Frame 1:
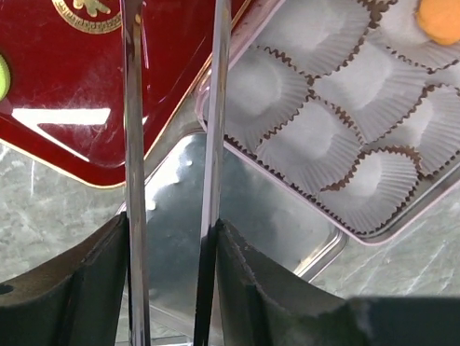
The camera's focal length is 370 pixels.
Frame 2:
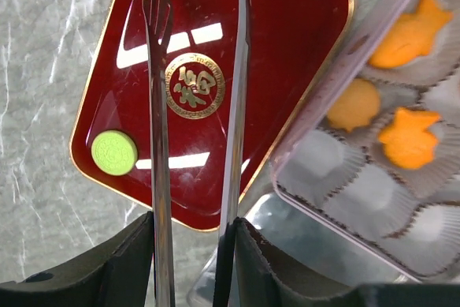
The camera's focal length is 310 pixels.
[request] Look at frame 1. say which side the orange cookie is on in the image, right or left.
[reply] right
